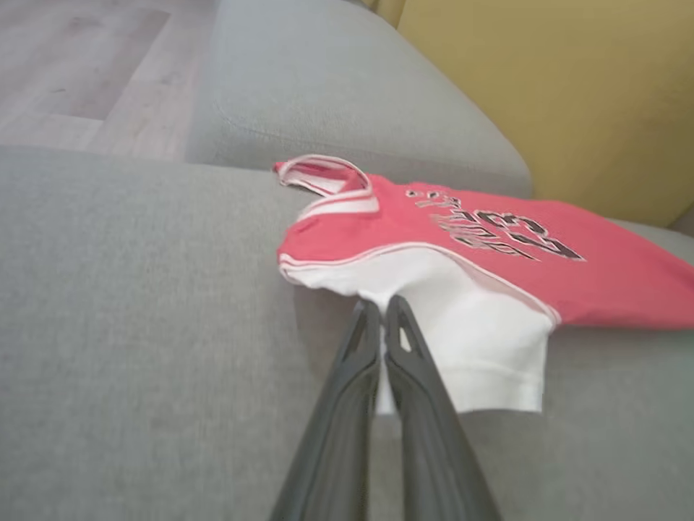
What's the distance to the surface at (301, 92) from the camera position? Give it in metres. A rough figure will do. It's 0.51 m away.
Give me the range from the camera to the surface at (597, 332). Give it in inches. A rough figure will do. Maybe 10 in.
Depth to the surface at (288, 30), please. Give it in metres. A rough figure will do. Maybe 0.71 m.
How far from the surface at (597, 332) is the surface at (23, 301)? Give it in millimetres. Straight line: 352 mm.
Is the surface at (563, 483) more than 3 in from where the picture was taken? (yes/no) Yes
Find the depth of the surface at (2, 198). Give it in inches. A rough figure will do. 9 in, roughly.
